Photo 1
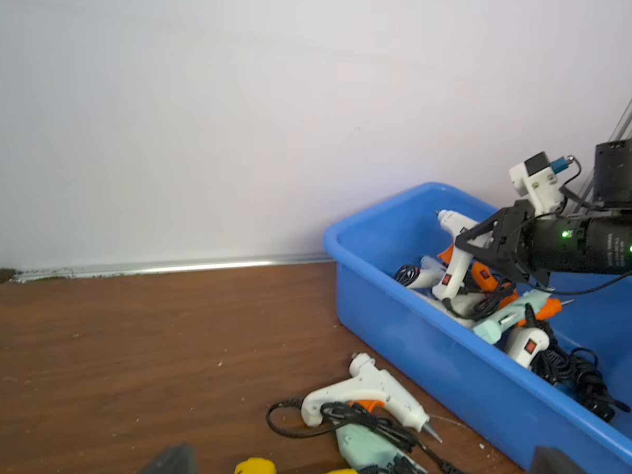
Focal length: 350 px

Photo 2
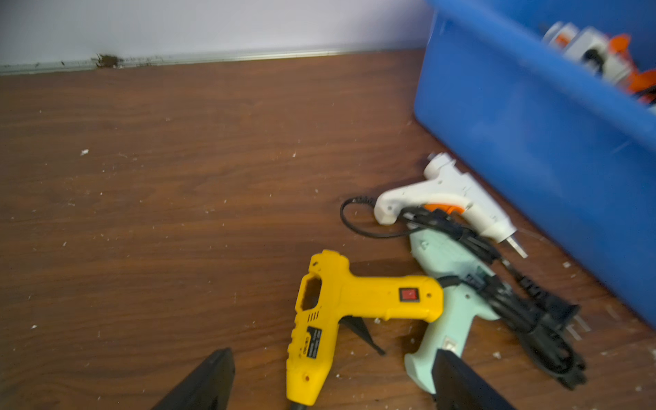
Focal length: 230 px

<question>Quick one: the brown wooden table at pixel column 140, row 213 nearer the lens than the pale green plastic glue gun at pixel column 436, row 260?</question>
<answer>No.</answer>
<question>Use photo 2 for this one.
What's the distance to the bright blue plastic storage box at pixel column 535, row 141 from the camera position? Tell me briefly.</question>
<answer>Close to 194 millimetres.</answer>
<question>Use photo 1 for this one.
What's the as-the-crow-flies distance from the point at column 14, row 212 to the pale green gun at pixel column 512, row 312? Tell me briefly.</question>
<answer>Estimated: 624 millimetres.</answer>
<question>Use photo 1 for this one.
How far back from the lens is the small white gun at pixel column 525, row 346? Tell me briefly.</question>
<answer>Close to 358 millimetres.</answer>
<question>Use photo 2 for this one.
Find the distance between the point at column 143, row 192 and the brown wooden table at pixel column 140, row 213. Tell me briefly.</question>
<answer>Around 25 millimetres, point to point.</answer>
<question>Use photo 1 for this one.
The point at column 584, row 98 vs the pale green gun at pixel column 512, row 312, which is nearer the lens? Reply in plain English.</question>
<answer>The pale green gun at pixel column 512, row 312, by the look of it.</answer>
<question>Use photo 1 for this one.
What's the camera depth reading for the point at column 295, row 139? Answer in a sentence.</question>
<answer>I'd estimate 501 millimetres.</answer>
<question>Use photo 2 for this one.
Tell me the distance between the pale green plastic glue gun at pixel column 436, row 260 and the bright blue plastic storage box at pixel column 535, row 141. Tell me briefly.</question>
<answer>Straight line: 121 millimetres.</answer>
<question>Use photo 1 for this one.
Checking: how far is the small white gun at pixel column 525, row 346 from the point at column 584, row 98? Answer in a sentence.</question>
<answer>My estimate is 465 millimetres.</answer>
